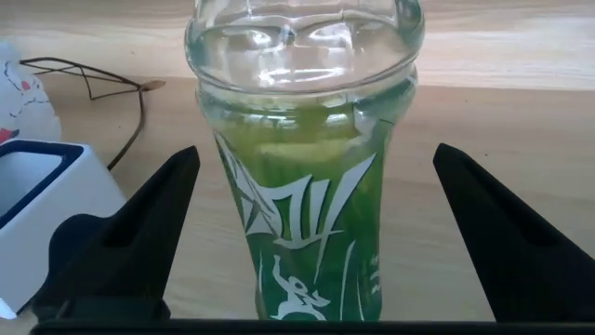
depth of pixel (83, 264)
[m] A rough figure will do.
0.07 m
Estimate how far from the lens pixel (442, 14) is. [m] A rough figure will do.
0.36 m
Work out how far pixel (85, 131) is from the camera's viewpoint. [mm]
423 mm
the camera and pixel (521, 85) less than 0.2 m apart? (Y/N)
N
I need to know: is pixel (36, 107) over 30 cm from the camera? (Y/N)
Y
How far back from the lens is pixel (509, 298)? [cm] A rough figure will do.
8 cm
